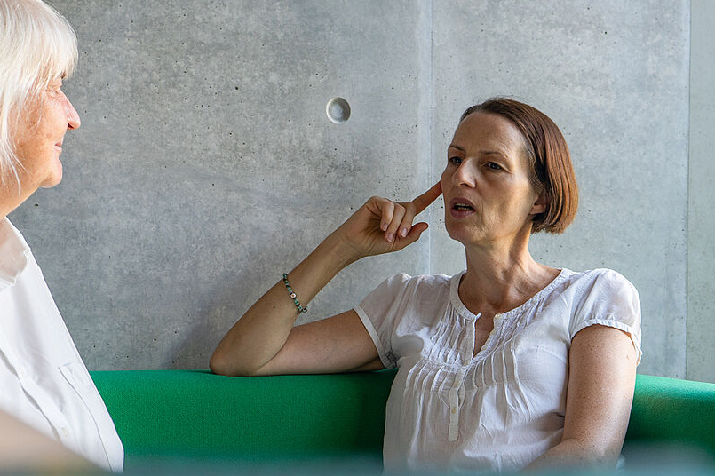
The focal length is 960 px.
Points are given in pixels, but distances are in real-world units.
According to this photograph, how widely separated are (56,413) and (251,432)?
1.69ft

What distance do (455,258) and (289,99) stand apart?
515mm

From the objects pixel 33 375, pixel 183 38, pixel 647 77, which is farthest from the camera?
pixel 647 77

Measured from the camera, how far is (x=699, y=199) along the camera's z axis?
2.44m

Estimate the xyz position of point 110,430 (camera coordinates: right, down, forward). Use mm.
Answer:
(-383, 298, 1473)

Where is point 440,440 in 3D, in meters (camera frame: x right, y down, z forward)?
(0.15, 0.35, 1.66)

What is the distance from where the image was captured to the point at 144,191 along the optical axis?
6.36 ft

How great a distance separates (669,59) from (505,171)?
80 centimetres

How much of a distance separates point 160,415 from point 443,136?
90 cm

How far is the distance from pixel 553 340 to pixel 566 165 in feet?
1.39

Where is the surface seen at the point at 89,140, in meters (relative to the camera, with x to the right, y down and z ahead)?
(-0.52, -0.19, 1.90)

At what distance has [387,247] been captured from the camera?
195 cm

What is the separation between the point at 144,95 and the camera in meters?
1.94

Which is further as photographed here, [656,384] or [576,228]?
[576,228]

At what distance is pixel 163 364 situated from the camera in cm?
195

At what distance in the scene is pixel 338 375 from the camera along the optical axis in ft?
6.30

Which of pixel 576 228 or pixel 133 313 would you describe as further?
pixel 576 228

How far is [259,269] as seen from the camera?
79.5 inches

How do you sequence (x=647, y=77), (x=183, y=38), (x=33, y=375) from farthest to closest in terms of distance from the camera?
(x=647, y=77) → (x=183, y=38) → (x=33, y=375)

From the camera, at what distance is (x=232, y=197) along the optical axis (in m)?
2.00

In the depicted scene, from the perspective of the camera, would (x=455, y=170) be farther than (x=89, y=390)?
Yes

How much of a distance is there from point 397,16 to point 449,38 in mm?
139

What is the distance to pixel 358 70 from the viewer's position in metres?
2.10
